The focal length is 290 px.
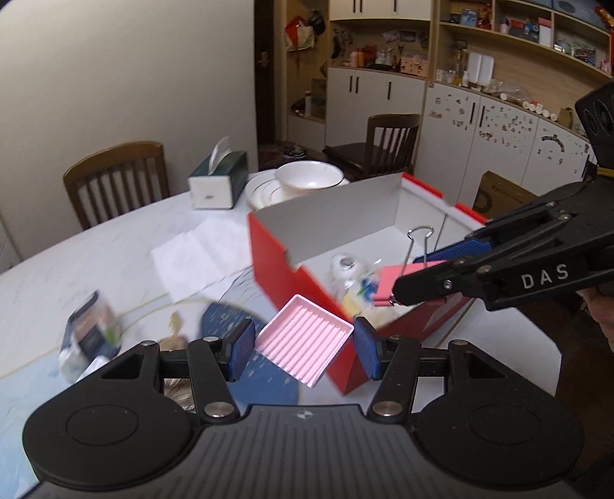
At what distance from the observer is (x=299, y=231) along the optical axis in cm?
39.9

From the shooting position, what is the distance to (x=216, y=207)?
1.815 feet

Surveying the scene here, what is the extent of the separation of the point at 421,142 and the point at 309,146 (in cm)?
133.8

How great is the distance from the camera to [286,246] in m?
0.40

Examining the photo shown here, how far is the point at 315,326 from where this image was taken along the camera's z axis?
16.4 centimetres

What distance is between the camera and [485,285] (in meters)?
0.10

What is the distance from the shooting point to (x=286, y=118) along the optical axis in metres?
2.96

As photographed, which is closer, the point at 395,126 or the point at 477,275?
the point at 477,275

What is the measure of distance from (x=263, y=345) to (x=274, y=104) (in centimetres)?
328.1

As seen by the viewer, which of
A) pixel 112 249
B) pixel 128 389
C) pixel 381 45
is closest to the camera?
pixel 128 389

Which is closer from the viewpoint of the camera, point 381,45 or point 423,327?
point 423,327

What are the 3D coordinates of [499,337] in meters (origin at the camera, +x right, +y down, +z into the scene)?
(0.271, 0.112, 0.319)

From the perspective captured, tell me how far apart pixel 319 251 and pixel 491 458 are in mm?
410

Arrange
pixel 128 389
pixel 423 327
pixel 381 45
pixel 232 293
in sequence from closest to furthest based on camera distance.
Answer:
pixel 128 389 < pixel 423 327 < pixel 232 293 < pixel 381 45

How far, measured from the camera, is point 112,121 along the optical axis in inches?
34.01

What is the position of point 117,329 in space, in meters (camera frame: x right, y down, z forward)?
(-0.242, 0.095, 0.307)

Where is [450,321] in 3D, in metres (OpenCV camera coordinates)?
(0.197, 0.089, 0.344)

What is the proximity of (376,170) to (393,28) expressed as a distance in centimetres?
149.8

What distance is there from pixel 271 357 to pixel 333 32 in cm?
280.6

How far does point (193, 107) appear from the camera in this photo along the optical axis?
3.501 ft

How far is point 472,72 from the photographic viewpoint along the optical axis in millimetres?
1467

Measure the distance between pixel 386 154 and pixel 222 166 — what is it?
1393mm

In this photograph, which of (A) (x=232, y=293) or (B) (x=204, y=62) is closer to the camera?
(A) (x=232, y=293)
